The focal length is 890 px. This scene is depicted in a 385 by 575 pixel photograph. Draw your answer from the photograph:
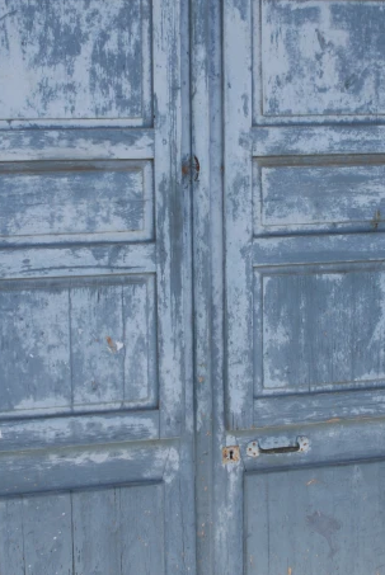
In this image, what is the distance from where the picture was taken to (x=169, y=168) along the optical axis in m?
2.56

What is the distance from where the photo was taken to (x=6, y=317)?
2.52m

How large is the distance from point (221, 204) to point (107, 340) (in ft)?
1.71

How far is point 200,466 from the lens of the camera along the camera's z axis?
270 centimetres

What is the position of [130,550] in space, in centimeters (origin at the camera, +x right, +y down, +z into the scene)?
(-19, 78, 270)

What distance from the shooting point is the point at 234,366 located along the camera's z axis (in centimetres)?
267

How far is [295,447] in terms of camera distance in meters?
2.75

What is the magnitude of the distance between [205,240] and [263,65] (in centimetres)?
55

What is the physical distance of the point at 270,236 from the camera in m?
2.65

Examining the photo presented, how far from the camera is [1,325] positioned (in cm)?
252

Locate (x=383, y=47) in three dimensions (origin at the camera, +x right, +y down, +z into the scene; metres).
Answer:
(0.58, -0.73, 2.66)

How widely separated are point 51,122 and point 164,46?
15.4 inches

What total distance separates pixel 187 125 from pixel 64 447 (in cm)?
100

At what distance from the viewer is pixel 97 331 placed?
8.48 ft

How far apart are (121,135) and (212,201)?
0.33 meters

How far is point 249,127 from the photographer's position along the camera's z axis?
259 cm

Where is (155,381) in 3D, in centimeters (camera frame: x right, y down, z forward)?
(-11, 28, 264)

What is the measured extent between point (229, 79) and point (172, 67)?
0.56 feet
